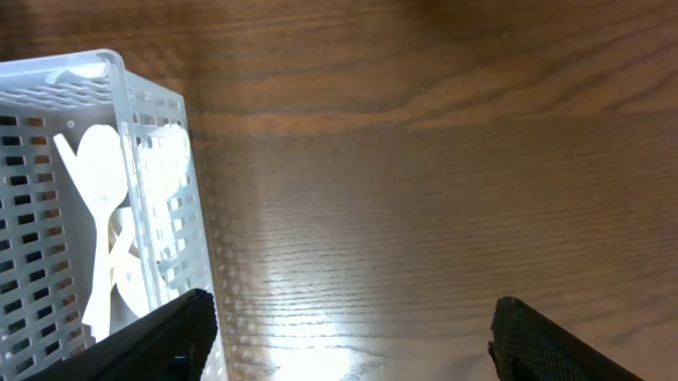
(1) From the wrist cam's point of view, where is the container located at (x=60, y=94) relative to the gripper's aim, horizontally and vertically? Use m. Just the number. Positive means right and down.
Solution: -0.184, -0.026
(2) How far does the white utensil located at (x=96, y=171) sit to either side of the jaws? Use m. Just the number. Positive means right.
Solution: -0.184
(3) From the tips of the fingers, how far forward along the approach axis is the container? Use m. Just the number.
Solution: 0.163
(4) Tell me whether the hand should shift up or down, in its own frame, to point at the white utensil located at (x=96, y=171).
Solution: down
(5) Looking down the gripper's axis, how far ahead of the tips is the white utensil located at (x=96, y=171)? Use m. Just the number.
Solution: 0.174
